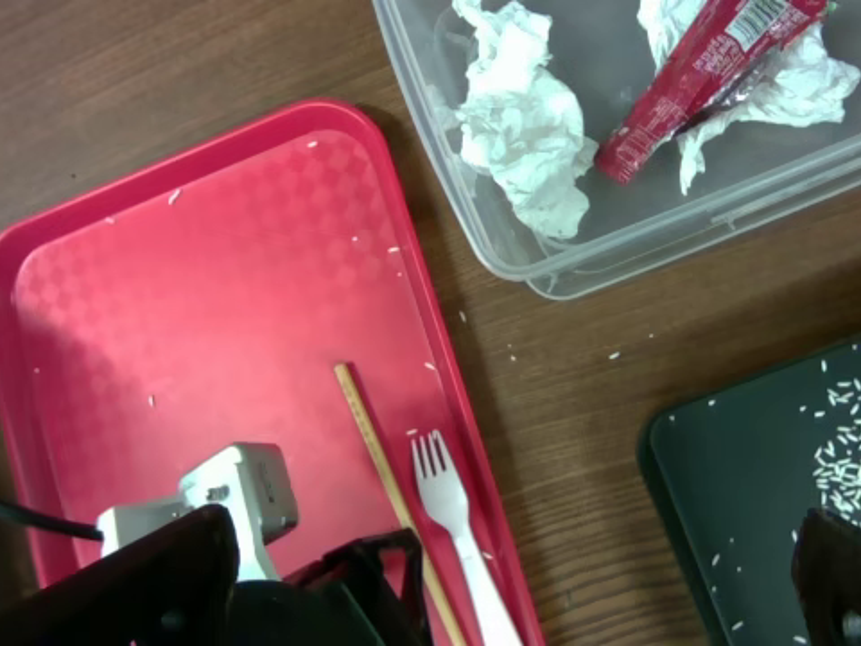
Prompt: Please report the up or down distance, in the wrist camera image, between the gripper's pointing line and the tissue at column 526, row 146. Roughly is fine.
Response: up by 29mm

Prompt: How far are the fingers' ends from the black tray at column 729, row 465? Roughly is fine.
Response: 252mm

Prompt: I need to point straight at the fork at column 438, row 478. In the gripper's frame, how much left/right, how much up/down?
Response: left by 45mm / down by 148mm

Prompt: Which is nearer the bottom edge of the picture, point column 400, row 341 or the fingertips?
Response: the fingertips

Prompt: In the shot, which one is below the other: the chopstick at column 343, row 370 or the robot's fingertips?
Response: the robot's fingertips

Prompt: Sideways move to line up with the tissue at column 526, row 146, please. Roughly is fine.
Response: right by 4mm

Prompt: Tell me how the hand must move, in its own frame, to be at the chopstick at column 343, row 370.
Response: left by 104mm / down by 100mm / forward by 232mm

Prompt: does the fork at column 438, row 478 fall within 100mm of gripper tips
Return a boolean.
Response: false

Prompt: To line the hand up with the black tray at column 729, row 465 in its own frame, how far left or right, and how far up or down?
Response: right by 115mm / down by 130mm

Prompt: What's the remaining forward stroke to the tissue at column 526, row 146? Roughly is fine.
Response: 233mm

